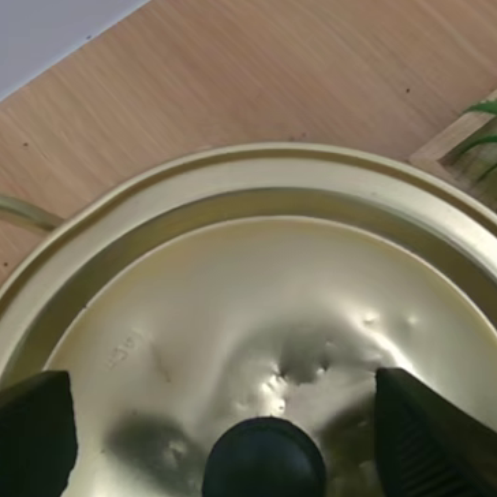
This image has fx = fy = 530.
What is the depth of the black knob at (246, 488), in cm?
10.0
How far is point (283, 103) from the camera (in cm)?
23.6
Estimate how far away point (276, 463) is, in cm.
10.0
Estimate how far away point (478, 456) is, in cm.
7.3
